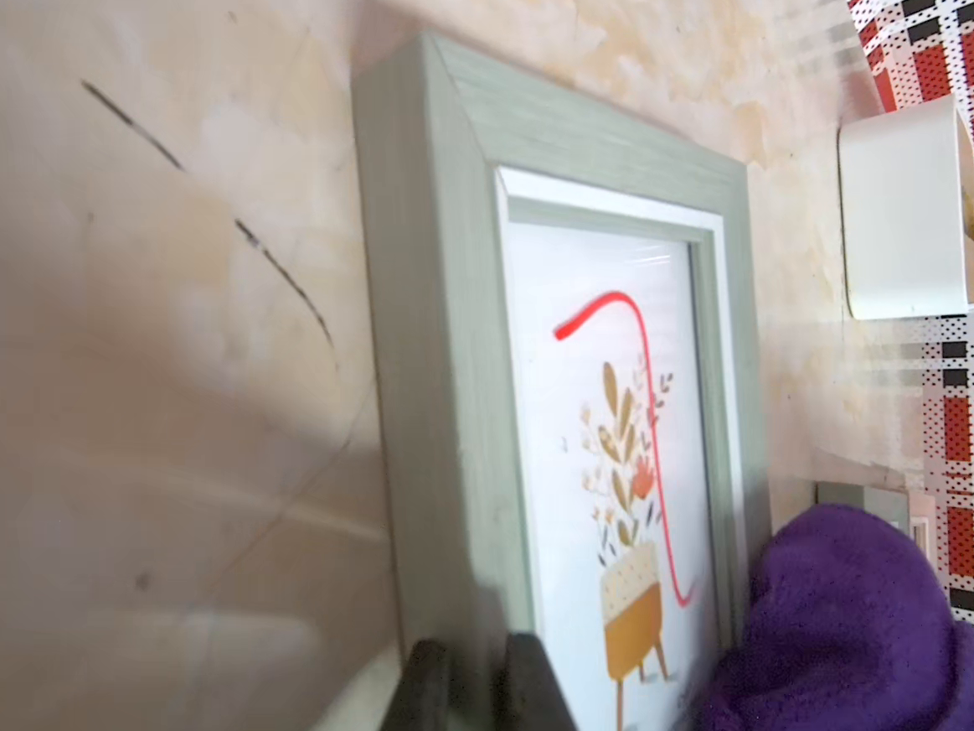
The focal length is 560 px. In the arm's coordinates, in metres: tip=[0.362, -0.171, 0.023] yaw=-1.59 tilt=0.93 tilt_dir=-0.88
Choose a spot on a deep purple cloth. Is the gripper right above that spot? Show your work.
Deep purple cloth: at (850, 711)
Spot straight below the gripper: (464, 664)
Offset right in the picture ≈ 0.106 m
Offset up in the picture ≈ -0.034 m
Picture right, in the arm's axes = (cos(yaw), sin(yaw)) = (cos(-1.59), sin(-1.59)) = (-0.019, -1.000)
Picture up, in the arm's axes = (-sin(yaw), cos(yaw)) = (1.000, -0.019)
Move = offset right × picture right + offset up × picture up = 0.106 × (-0.019, -1.000) + (-0.034) × (1.000, -0.019) = (-0.036, -0.105) m
New position = tip + move = (0.362, -0.171) + (-0.036, -0.105) = (0.326, -0.276) m
Distance to move = √((-0.036)² + (-0.105)²) = 0.111 m
Lined up (within 0.02 m)? 0.111 ≥ 0.02, so no
